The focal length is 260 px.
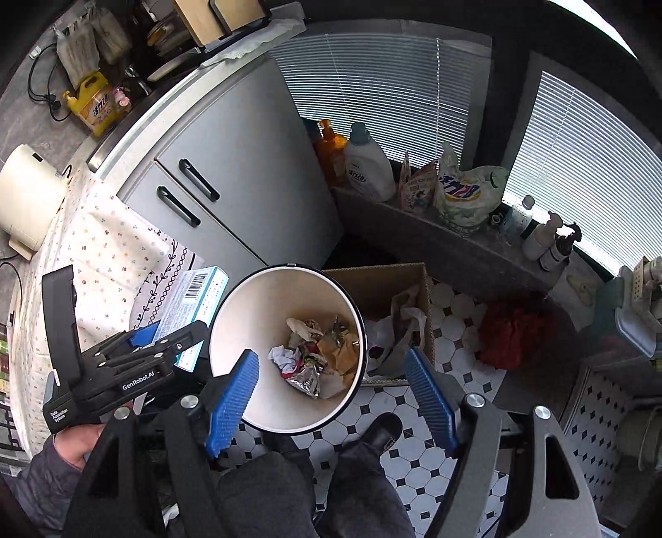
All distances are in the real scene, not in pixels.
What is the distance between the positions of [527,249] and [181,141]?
854 mm

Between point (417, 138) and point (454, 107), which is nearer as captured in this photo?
point (454, 107)

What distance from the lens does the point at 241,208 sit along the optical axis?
533mm

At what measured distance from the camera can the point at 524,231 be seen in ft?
1.829

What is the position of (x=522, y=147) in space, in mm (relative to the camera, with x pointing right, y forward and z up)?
(437, 392, 312)

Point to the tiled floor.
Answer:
(429,458)

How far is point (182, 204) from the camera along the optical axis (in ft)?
1.255

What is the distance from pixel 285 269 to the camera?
36.7cm

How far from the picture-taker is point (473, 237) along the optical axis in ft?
2.076

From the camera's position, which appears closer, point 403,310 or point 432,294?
point 403,310

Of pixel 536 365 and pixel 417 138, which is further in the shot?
pixel 536 365

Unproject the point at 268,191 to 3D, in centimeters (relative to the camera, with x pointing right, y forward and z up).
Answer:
(-15.2, 58.1, 22.5)

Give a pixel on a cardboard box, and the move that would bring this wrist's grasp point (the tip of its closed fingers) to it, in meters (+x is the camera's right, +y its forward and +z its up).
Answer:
(385, 286), offset (0.151, 0.568, 0.030)

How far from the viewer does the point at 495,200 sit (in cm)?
48.9

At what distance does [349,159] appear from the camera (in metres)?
0.656

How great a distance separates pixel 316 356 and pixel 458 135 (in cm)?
61.8

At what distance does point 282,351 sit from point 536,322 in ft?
2.582

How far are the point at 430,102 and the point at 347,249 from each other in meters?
0.694

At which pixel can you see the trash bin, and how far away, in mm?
(265,302), 436 mm

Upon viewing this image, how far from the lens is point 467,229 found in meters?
0.608
